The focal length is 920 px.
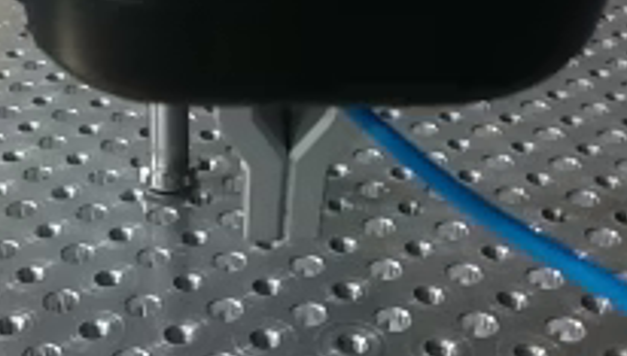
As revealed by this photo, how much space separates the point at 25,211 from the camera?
0.846 feet

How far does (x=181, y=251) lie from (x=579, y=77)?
182 millimetres

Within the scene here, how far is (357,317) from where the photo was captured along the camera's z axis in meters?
0.22

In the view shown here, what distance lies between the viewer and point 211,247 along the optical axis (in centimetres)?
24.4

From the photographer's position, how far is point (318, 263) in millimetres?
243

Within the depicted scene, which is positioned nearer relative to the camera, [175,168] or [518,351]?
[518,351]

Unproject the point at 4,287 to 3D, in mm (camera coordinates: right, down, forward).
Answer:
(-76, 27, 223)

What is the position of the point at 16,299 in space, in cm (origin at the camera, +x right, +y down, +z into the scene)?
(-7.2, 3.0, 22.0)

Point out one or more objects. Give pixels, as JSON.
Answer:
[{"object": "blue cable", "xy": [595, 284]}]

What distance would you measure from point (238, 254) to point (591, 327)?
88mm

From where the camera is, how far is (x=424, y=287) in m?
0.24

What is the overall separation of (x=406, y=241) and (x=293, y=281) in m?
0.04

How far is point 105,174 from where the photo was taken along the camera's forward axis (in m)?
0.28

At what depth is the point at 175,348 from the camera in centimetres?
20.9

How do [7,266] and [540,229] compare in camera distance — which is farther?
[540,229]

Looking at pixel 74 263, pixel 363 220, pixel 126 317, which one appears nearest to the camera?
pixel 126 317

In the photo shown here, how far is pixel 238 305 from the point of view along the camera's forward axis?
0.23 m

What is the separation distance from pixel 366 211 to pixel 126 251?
0.228 feet
